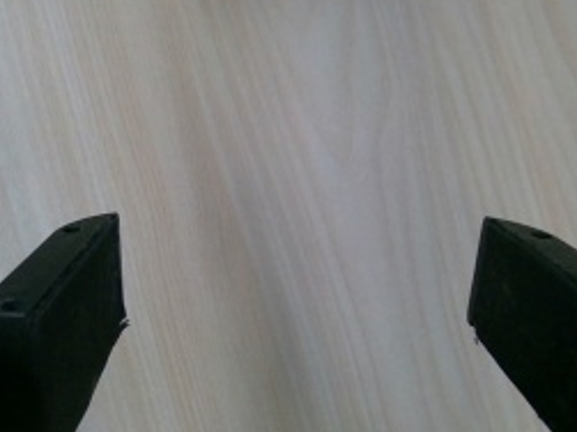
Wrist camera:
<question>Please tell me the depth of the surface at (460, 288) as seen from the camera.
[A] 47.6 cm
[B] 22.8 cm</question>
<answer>B</answer>
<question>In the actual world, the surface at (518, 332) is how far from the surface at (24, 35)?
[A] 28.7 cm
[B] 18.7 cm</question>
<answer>B</answer>
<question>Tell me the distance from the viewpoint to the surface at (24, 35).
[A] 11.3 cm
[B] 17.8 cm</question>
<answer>B</answer>
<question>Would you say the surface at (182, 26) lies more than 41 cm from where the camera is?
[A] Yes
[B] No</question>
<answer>B</answer>
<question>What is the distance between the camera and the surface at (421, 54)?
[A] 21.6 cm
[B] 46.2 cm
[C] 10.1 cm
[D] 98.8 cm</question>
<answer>A</answer>
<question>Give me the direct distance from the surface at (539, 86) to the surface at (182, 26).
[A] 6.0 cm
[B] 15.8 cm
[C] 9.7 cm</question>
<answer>B</answer>
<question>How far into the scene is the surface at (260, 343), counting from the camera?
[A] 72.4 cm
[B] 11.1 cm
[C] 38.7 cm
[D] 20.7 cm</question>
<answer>D</answer>
